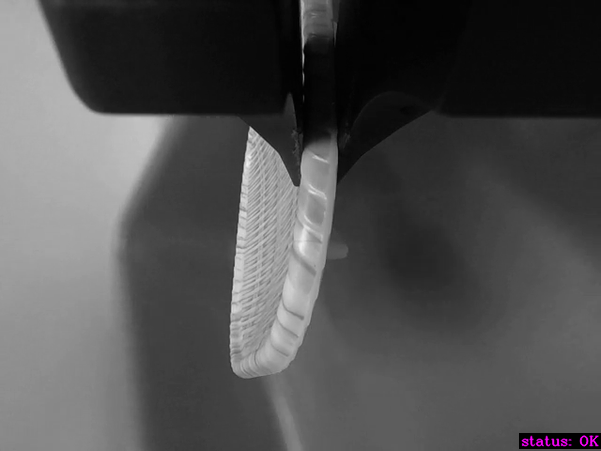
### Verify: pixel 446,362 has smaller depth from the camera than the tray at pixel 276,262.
no

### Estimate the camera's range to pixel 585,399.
approx. 19.2 centimeters

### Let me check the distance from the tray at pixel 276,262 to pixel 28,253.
approx. 35.7 centimeters

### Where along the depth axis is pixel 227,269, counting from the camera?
approx. 44.7 centimeters

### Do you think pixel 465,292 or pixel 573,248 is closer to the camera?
pixel 573,248

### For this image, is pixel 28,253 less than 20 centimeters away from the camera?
no

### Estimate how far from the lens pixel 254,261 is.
approx. 21.4 centimeters

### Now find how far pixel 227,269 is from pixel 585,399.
approx. 35.1 centimeters

